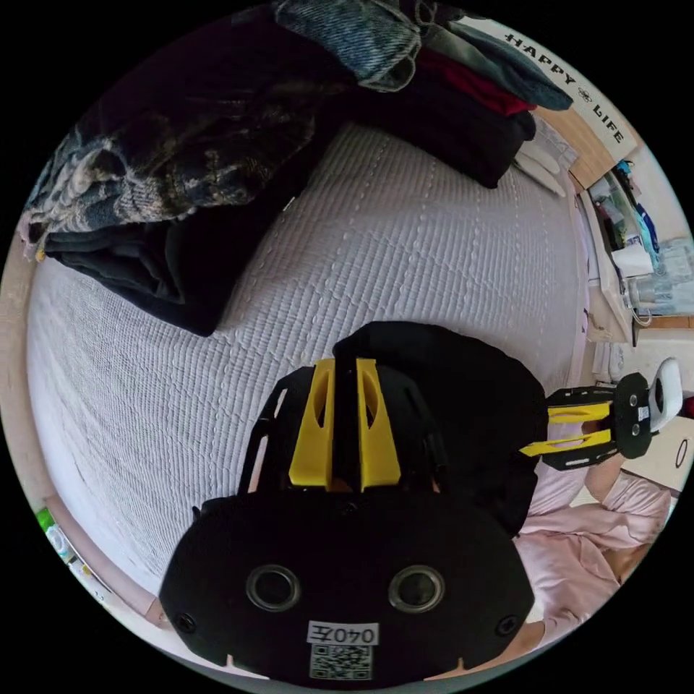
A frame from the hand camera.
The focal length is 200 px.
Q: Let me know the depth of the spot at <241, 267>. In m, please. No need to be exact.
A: 0.19
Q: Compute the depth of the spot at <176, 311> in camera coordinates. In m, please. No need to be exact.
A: 0.16
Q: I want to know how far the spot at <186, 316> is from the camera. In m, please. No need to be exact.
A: 0.17
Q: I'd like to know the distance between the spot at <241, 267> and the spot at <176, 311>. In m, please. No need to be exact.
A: 0.08
